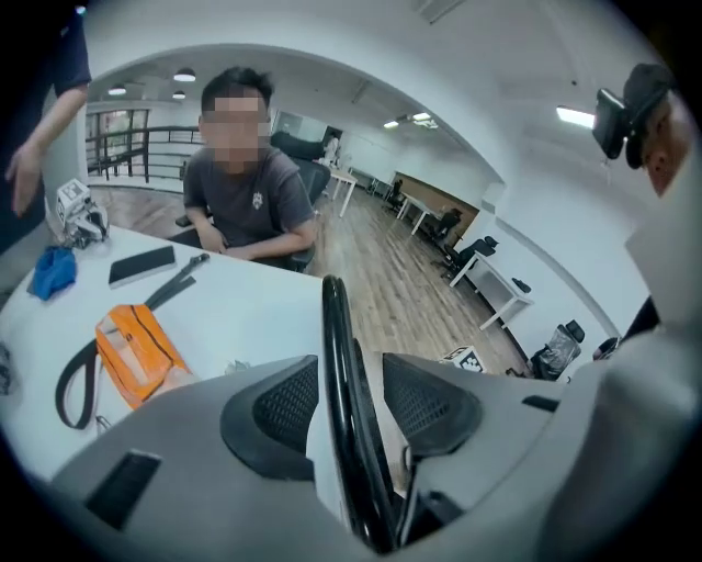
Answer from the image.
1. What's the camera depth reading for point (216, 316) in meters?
0.25 m
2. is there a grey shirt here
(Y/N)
Y
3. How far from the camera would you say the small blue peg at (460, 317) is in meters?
No small blue peg visible
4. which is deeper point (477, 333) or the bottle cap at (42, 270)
Not in view
